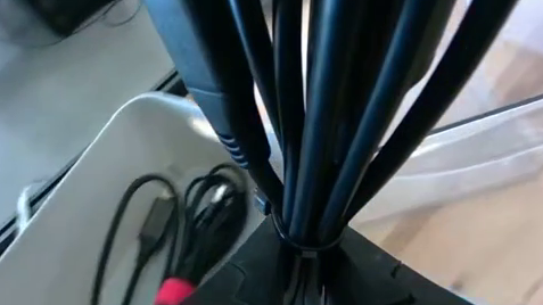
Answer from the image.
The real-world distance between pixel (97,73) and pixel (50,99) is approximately 30 centimeters.
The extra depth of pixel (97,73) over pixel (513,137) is 179 centimeters.
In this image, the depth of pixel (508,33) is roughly 29 centimeters.
